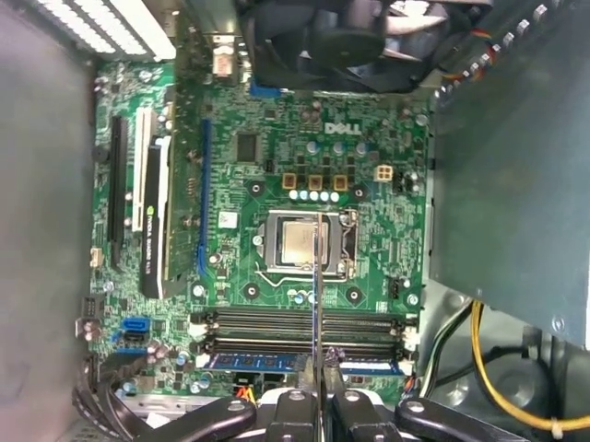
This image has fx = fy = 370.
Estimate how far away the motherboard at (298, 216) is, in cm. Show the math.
True size ≈ 24.3 cm
Endpoints: (94, 201), (423, 226)
Apparent size = sqrt((423 - 94)^2 + (226 - 201)^2) = 330 px
Depth = focal length * true size / apparent size = 370 * 24.3 / 330 = 27.2 cm
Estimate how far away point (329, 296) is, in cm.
26.9
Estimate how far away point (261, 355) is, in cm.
25.9
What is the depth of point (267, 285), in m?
0.27
